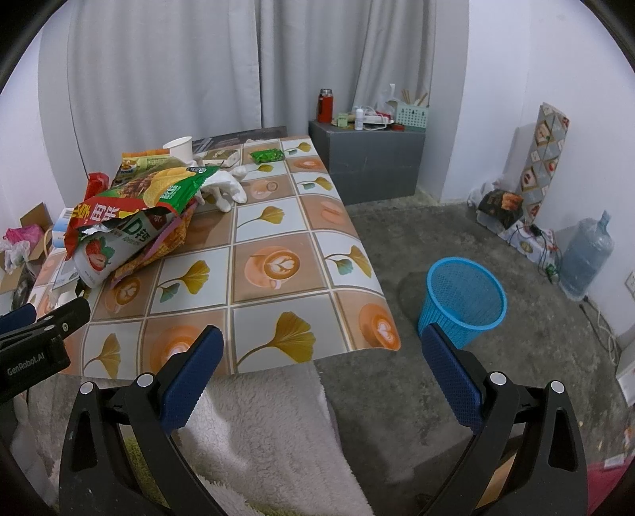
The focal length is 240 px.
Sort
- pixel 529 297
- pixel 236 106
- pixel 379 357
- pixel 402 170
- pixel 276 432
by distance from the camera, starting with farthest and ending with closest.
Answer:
pixel 402 170 > pixel 236 106 > pixel 529 297 > pixel 379 357 > pixel 276 432

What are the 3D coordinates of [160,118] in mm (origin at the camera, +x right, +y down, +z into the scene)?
(-823, -717, 864)

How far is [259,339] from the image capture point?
0.642 ft

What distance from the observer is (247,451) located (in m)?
0.151

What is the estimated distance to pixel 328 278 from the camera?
24.9cm

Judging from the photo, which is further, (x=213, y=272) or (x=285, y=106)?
(x=285, y=106)

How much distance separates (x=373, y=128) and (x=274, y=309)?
3.582 ft

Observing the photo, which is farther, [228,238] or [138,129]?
[138,129]

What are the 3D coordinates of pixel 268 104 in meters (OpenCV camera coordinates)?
(-0.259, -0.727, 0.940)

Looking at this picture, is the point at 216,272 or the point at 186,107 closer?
the point at 216,272

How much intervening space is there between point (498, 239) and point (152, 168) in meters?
1.430

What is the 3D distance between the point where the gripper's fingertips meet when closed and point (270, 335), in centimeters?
8.9

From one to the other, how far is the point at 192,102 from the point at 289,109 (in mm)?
498

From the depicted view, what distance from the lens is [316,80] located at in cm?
101.4

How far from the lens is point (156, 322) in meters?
0.199

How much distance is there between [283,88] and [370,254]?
888 millimetres

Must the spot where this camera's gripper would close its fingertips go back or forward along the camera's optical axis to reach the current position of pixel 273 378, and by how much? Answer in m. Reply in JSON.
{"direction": "forward", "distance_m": 0.063}

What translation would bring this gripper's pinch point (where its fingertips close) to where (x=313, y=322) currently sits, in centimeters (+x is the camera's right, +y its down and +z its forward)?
(-1.0, 1.6, 8.0)

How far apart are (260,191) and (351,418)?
1.865 ft

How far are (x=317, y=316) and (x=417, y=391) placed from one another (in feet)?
1.804

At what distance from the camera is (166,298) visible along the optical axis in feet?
0.731

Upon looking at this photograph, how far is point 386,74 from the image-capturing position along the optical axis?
106.1 cm

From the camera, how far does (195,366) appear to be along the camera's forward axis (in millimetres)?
78

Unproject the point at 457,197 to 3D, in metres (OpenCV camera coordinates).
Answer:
(0.816, -0.396, 1.304)

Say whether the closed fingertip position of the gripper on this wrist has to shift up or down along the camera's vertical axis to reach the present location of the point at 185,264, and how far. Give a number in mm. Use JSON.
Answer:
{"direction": "up", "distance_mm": 33}

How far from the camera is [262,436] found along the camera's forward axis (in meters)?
0.162

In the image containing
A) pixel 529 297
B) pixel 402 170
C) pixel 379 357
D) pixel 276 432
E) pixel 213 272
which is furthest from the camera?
pixel 402 170
